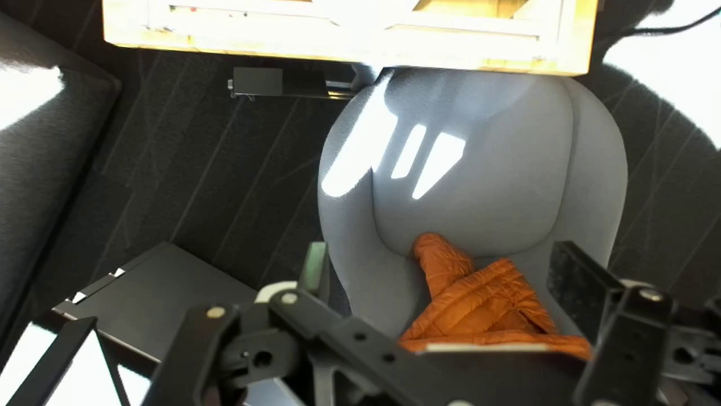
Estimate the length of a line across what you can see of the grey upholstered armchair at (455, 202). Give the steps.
Real size ≈ 72.6 cm
Edge pixels: (317, 202), (624, 202)
Size in pixels = 624 - 317 = 307 px
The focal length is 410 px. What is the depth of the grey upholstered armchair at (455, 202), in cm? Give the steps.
Depth = focal length × real size / size in pixels = 410 × 72.6 / 307 = 97.0 cm
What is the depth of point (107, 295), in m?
0.882
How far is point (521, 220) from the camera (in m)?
0.979
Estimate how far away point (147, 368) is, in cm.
78.1
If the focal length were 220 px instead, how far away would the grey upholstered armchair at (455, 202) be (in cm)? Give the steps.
Depth = focal length × real size / size in pixels = 220 × 72.6 / 307 = 52.0 cm
